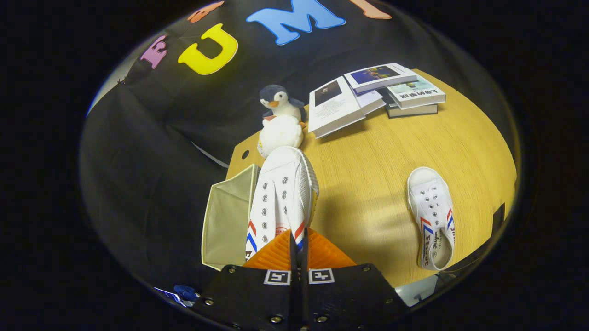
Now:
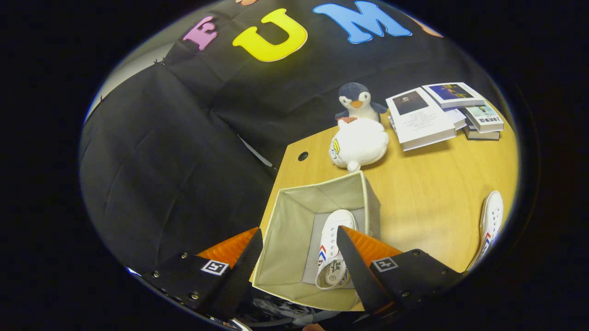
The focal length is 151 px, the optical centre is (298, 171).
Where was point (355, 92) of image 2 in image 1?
[270, 94]
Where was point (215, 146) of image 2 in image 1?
[173, 155]
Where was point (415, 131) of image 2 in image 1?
[322, 120]
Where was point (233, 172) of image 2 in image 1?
[191, 177]
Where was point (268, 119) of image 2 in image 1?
[214, 125]
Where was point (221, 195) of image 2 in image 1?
[185, 199]
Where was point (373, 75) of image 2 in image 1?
[300, 72]
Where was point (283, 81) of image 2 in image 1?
[221, 89]
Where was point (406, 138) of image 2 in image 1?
[314, 127]
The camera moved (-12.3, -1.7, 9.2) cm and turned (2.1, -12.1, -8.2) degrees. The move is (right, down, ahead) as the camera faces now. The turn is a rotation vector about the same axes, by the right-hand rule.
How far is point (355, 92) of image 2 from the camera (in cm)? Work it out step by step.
Same point in image 1: (270, 94)
Lens distortion: too large to triangulate
Depth by eye ≈ 36.6 cm
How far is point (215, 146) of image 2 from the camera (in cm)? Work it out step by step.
Same point in image 1: (173, 155)
Lens distortion: too large to triangulate
Depth by eye ≈ 79.0 cm
